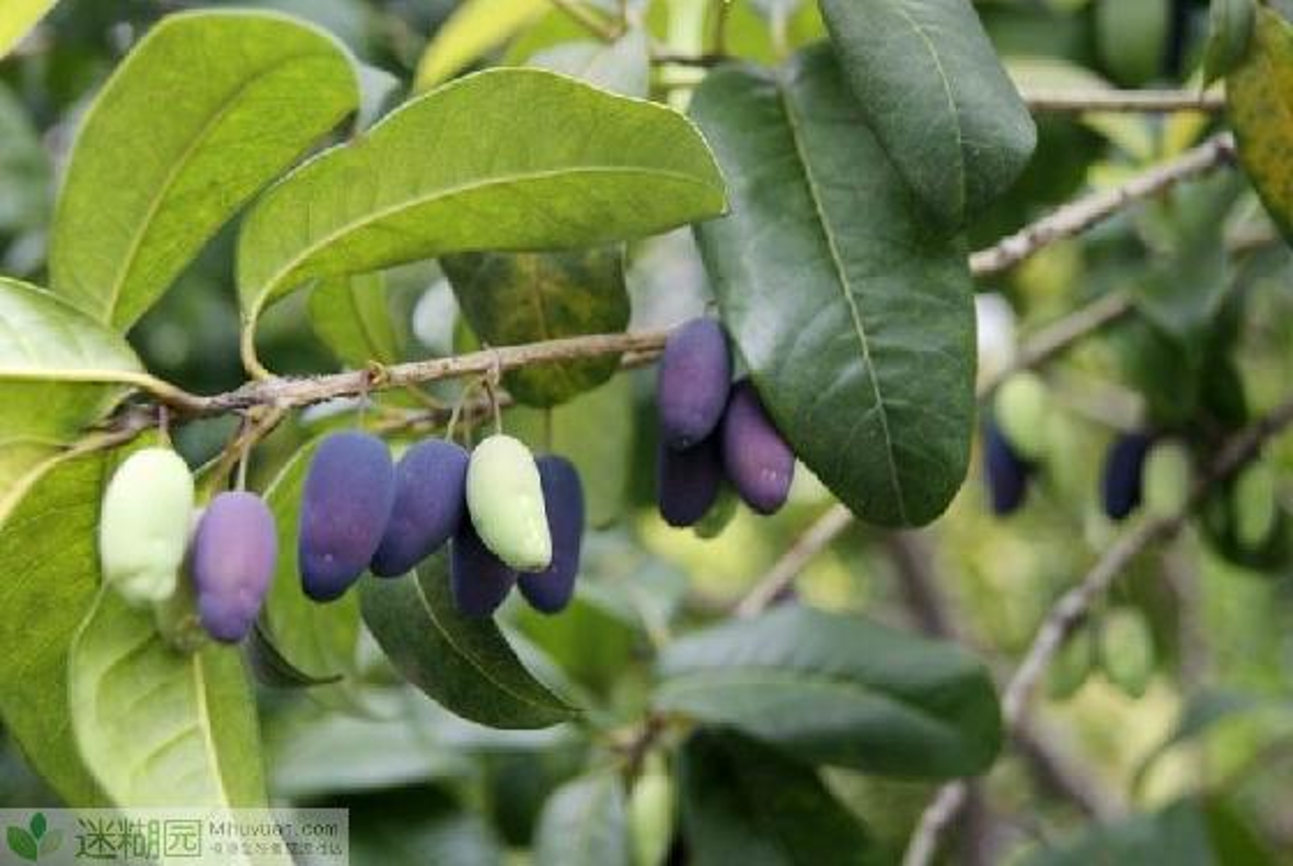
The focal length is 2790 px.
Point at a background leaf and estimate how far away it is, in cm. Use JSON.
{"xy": [841, 289], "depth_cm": 37.9}
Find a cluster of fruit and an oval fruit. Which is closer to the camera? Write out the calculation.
Cluster of fruit: pixel (714, 433), depth ≈ 39.3 cm
Oval fruit: pixel (342, 511), depth ≈ 34.9 cm
Depths: 34.9 < 39.3
Answer: oval fruit
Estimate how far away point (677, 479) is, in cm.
39.3
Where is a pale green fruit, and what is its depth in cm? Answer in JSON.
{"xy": [146, 525], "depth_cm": 32.9}
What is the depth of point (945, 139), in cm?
37.3
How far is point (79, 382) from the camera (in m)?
0.35
